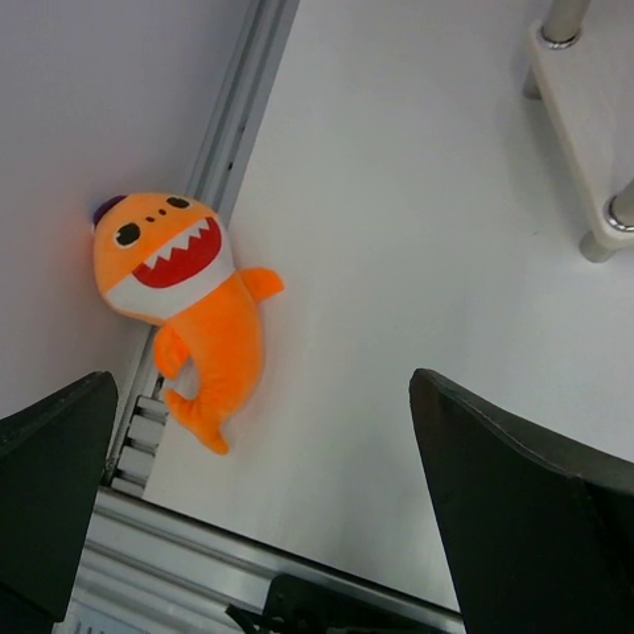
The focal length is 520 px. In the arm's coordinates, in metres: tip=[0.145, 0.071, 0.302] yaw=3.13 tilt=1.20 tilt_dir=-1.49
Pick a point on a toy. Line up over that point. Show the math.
Toy: pixel (167, 274)
Where the gripper would land: (347, 452)
Error right in the image ≈ -0.126 m
Error up in the image ≈ 0.131 m
Image right, in the arm's axes = (cos(yaw), sin(yaw)) = (cos(3.13), sin(3.13)) = (-1.000, 0.012)
Image up, in the arm's axes = (-sin(yaw), cos(yaw)) = (-0.012, -1.000)
Move = error right × image right + error up × image up = -0.126 × (-1.000, 0.012) + 0.131 × (-0.012, -1.000) = (0.124, -0.133) m
Goal = tip + move = (0.145, 0.071) + (0.124, -0.133) = (0.269, -0.062) m
Distance to move = √(0.124² + (-0.133)²) = 0.182 m
Lined up already (within 0.02 m)? 0.182 ≥ 0.02, so no
